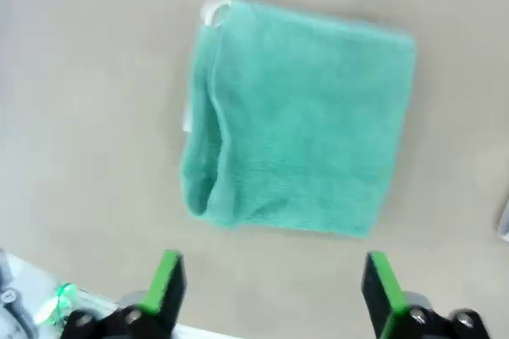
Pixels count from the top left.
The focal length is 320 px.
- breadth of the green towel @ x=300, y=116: 180 mm.
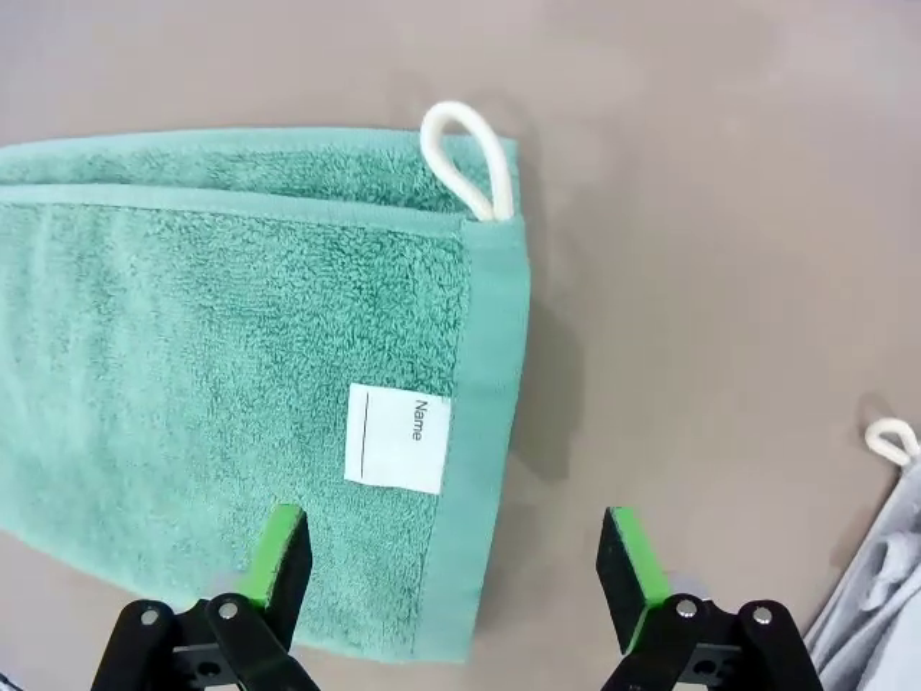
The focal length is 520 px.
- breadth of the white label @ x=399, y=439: 32 mm.
